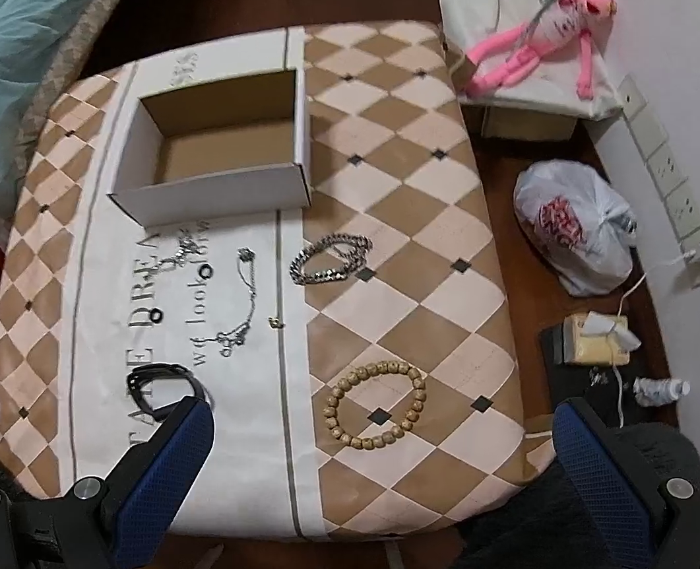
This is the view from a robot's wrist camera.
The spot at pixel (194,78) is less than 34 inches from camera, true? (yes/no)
Yes

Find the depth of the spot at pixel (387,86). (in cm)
42.1 centimeters

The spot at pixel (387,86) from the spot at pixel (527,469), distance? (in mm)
418 millimeters

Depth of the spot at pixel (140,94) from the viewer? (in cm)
44.3 centimeters

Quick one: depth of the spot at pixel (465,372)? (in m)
0.320 meters

